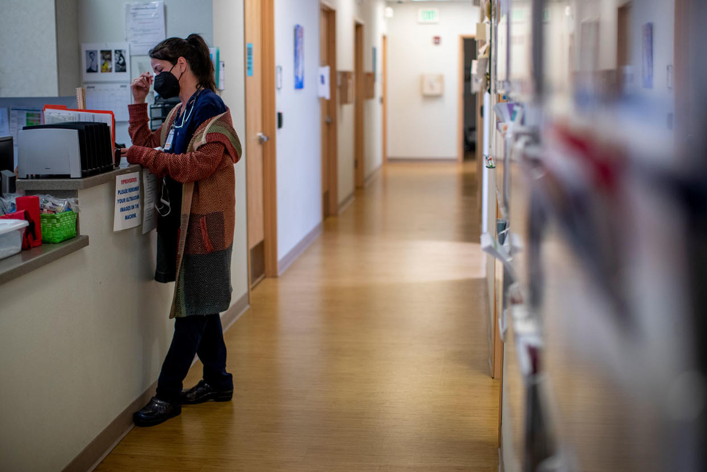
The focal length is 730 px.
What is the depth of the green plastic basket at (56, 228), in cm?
249.2
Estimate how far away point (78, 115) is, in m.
2.95
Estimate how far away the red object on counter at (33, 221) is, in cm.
244.3
